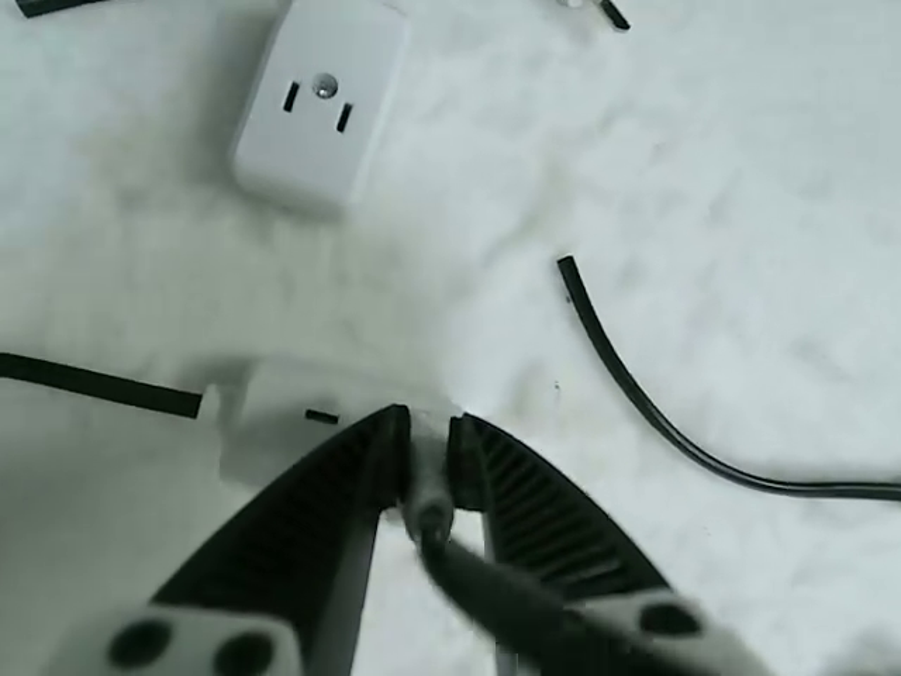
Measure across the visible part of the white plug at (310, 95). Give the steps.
True size: about 2.8 cm
Edge pixels: (256, 78), (385, 120)
Size in pixels = sqrt((385 - 256)^2 + (120 - 78)^2) = 136 px
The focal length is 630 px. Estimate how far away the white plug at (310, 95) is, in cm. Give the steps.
Distance = focal length * true size / size in pixels = 630 * 2.8 / 136 = 13.0 cm
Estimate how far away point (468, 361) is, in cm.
14.8
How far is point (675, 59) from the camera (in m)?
0.15
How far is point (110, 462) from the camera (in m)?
0.13
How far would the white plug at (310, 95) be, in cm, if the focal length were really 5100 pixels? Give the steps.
Distance = focal length * true size / size in pixels = 5100 * 2.8 / 136 = 105.0 cm
